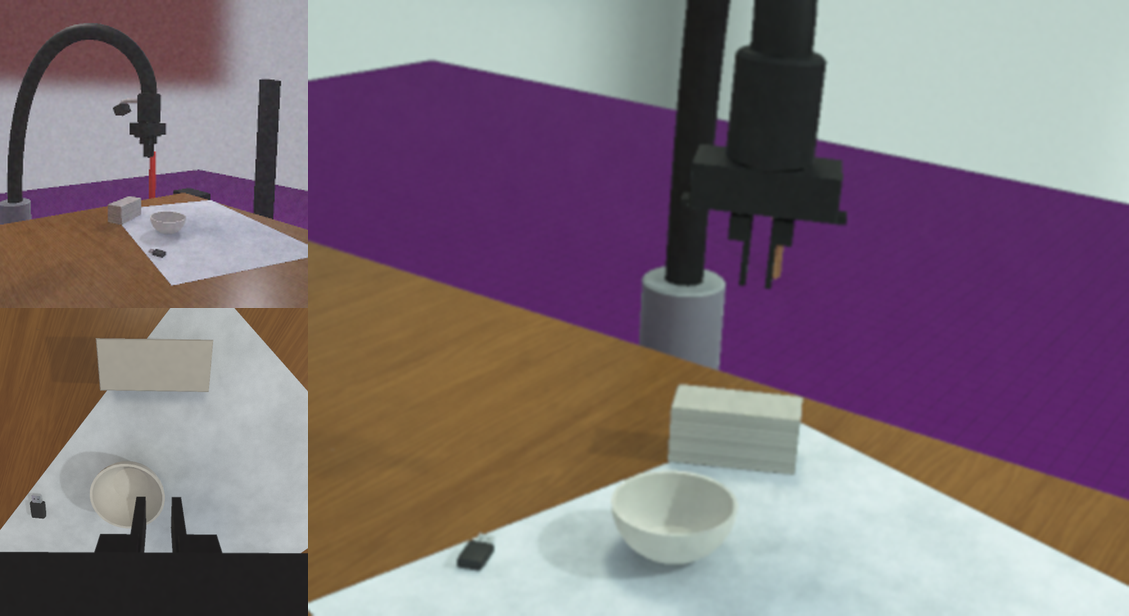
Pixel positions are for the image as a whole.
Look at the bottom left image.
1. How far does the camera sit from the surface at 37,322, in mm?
roughly 261 mm
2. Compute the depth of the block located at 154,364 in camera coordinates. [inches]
roughly 8.8 in
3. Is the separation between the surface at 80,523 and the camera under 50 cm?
yes
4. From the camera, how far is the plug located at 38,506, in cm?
roughly 34.4 cm
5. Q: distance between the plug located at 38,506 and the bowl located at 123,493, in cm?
roughly 11.9 cm
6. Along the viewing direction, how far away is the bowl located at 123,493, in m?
roughly 0.334 m
